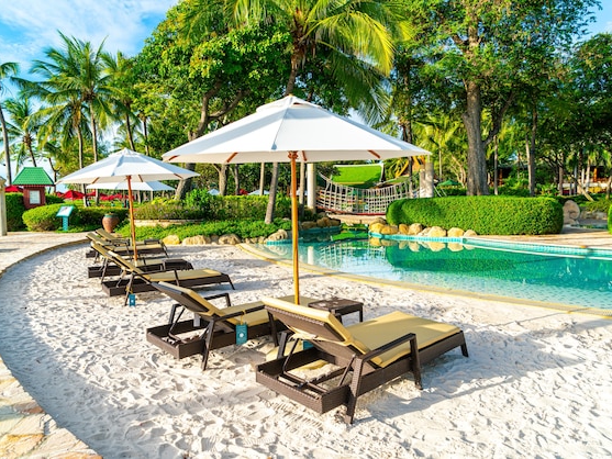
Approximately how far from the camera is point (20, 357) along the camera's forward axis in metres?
4.35

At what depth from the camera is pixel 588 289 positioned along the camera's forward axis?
308 inches

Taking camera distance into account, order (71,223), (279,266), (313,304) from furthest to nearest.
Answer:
(71,223) > (279,266) > (313,304)

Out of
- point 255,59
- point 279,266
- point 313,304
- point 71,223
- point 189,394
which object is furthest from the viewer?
point 71,223

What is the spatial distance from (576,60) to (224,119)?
51.9ft

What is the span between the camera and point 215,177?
129 ft

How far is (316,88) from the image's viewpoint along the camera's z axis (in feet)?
57.3

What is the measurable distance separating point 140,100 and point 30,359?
1524 cm

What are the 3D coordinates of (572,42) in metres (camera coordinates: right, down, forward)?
(9.75, -6.84, 16.01)

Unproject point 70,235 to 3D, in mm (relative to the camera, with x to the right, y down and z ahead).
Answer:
(-8806, 227, 16395)

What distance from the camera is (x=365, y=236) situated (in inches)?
708

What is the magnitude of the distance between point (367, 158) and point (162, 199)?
1396cm

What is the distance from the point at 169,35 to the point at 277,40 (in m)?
5.27

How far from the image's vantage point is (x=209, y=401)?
11.2ft

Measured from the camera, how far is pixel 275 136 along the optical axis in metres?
3.42

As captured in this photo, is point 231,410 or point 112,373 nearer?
point 231,410

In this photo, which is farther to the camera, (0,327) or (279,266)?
(279,266)

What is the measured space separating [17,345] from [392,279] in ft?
20.7

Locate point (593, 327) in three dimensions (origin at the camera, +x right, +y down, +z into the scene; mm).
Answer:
(3285, 1122, 5004)

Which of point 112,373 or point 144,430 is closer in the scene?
point 144,430

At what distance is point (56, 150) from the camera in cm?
3541

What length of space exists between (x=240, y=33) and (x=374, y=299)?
36.4 feet

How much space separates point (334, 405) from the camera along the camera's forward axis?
9.62ft
